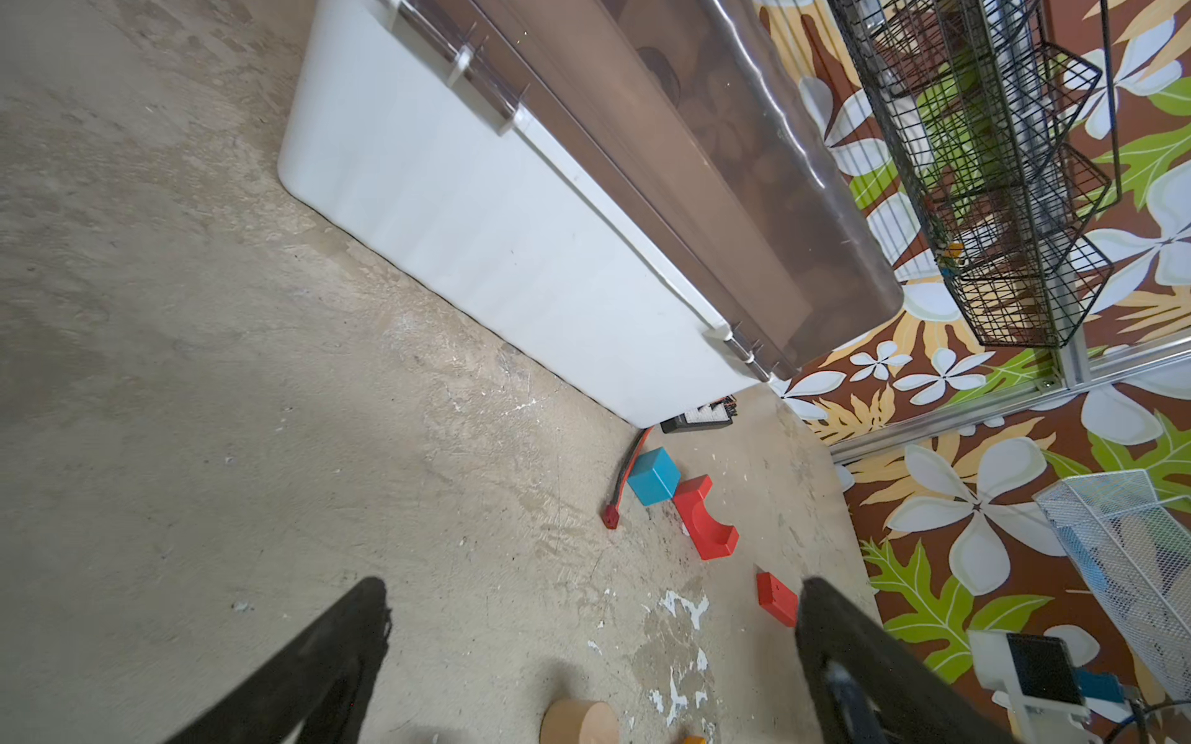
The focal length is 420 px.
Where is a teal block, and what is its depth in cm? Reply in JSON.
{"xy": [655, 476], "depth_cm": 33.3}
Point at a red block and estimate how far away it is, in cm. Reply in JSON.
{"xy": [713, 535], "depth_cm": 37.8}
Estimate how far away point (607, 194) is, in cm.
20.3
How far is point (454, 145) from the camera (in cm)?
19.3
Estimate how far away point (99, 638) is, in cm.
12.9
